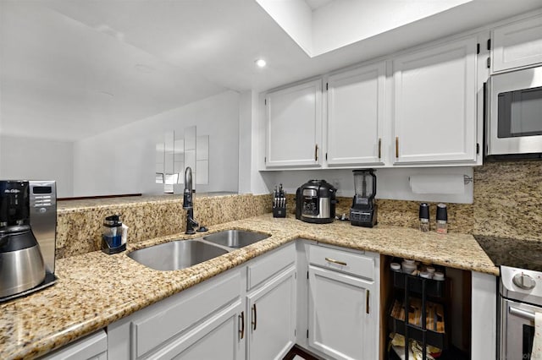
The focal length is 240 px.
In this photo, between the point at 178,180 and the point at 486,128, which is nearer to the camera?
the point at 486,128

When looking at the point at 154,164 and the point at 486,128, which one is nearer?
the point at 486,128

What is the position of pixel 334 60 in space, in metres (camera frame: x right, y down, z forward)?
(0.47, -0.87, 1.72)

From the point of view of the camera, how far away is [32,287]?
773 mm

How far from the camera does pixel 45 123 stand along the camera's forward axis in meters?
4.73

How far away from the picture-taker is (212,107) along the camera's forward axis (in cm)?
296

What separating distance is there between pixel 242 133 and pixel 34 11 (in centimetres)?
160

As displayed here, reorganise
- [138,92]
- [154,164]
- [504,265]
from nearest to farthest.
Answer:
[504,265]
[138,92]
[154,164]

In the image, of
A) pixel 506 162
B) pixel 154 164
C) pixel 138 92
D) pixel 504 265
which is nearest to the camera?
pixel 504 265

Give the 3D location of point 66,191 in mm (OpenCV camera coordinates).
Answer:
(-5637, 315, 6500)

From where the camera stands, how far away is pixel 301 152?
6.75 ft

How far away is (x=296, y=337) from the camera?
161cm

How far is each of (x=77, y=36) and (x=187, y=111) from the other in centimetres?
156

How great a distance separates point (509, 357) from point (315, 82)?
1.94m

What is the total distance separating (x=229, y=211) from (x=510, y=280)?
168 cm

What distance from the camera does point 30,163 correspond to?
6.11 metres

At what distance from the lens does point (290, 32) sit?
1.43 metres

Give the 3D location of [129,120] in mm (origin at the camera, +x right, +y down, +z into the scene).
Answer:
(-2615, -1101, 4348)

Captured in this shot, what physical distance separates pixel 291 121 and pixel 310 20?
75 cm

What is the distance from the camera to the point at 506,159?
50.9 inches

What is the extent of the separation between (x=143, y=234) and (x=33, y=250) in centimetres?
65

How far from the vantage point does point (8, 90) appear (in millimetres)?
2955
